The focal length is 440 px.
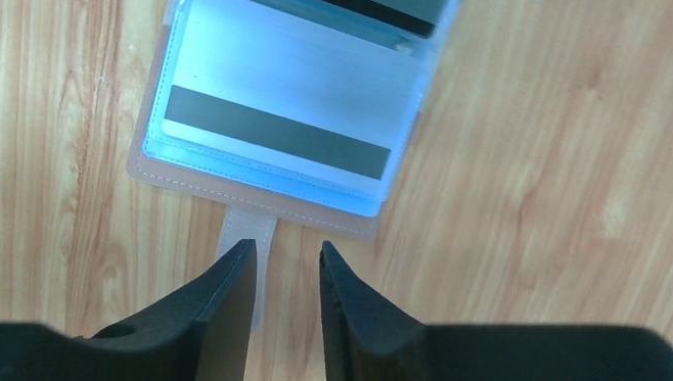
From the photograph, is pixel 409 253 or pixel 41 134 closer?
pixel 41 134

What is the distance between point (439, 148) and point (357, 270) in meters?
0.064

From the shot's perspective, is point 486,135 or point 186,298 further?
point 486,135

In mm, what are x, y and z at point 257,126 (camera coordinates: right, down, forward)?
(-30, -24, 163)

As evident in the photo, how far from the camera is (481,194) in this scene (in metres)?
0.199

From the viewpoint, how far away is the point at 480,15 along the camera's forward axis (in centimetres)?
17.8

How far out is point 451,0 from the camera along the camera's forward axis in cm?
16.2

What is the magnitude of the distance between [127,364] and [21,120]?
0.523 ft

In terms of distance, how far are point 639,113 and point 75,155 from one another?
23.8 cm

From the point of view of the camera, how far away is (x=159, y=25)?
159 mm

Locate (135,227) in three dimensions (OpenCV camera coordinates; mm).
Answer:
(-84, 15, 177)

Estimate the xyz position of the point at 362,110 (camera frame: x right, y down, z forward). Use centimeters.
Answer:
(1.0, -3.0, 16.9)

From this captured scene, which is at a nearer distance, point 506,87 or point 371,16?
point 371,16

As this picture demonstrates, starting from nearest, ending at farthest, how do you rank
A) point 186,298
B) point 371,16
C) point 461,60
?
1. point 186,298
2. point 371,16
3. point 461,60

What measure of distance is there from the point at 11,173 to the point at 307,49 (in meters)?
0.125

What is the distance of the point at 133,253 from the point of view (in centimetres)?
17.9

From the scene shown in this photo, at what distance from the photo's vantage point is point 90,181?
0.553 ft

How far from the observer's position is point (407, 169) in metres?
0.190

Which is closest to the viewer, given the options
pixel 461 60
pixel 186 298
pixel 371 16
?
pixel 186 298

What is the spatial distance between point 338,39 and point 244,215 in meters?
0.079

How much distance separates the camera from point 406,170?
190 mm

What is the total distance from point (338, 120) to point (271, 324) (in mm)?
98

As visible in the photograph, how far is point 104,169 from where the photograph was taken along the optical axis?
0.168 m
